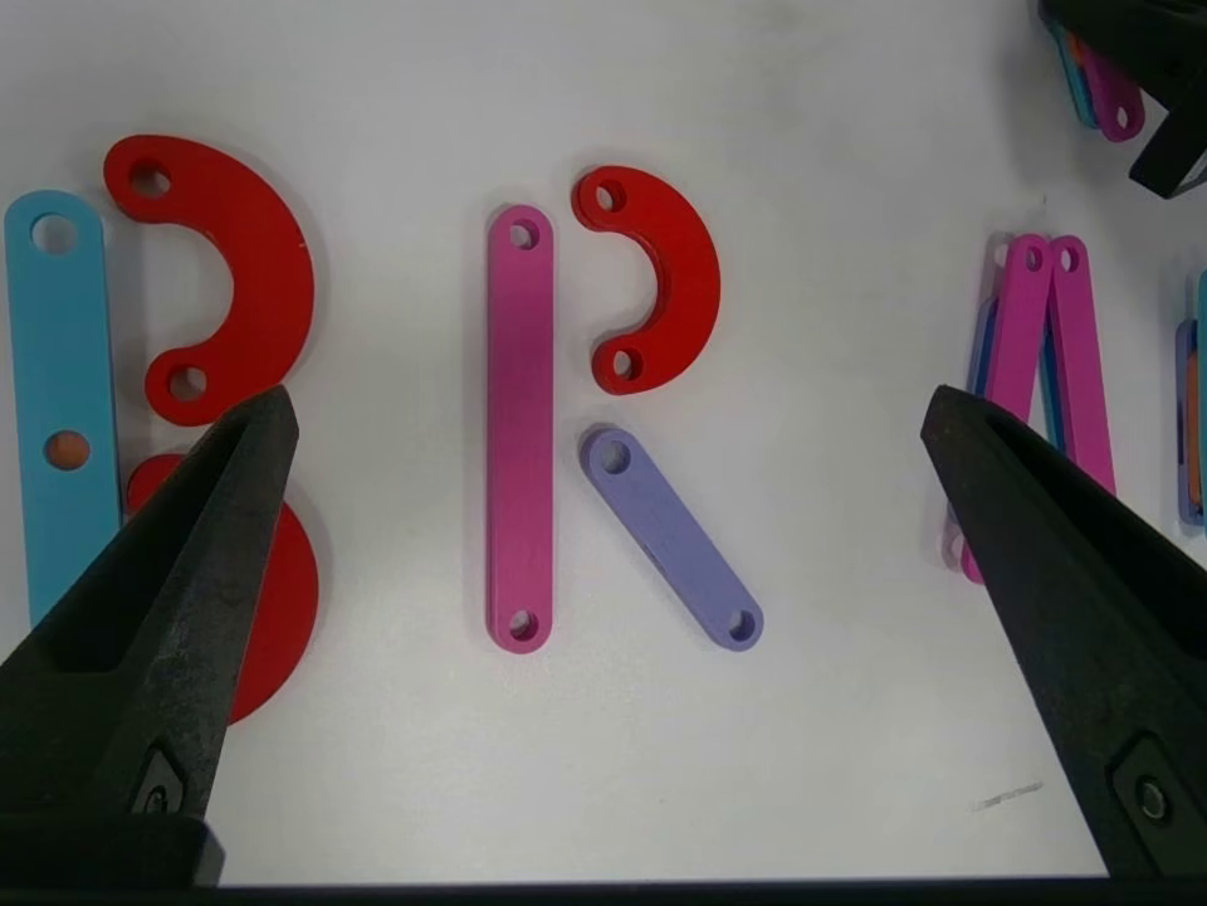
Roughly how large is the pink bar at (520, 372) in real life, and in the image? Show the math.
True span ≈ 12.9 cm
Opposite edges: (519, 652), (521, 207)
Apparent span = sqrt((521 - 519)^2 + (652 - 207)^2) = 445 px
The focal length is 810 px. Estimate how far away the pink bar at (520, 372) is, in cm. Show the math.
Distance = focal length * true span / apparent span = 810 * 12.9 / 445 = 23.5 cm
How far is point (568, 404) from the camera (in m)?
0.25
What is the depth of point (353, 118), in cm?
22.5
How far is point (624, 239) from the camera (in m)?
0.25
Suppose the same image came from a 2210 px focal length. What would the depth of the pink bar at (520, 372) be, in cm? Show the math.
Distance = focal length * true span / apparent span = 2210 * 12.9 / 445 = 64.1 cm
